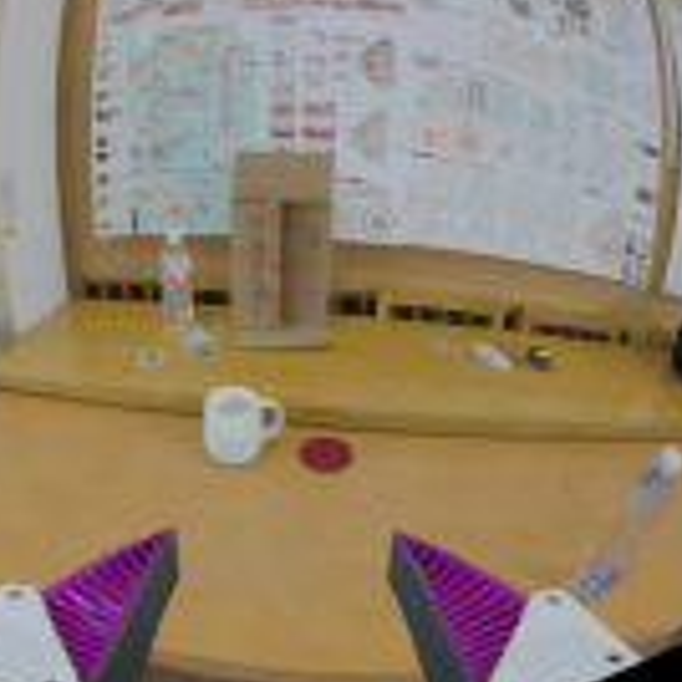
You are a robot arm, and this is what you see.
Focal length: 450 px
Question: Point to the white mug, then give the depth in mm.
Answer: 241,424, 622 mm

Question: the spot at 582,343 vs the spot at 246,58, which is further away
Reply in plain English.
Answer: Of the spot at 582,343 and the spot at 246,58, the more distant from the viewpoint is the spot at 582,343.

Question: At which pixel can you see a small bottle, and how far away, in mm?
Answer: 180,292, 952 mm

